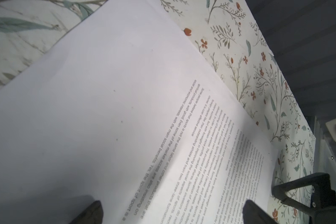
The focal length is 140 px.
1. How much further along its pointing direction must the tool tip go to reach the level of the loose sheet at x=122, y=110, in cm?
It's 4.7cm.
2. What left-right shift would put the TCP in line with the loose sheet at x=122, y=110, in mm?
Just about 38mm to the left.
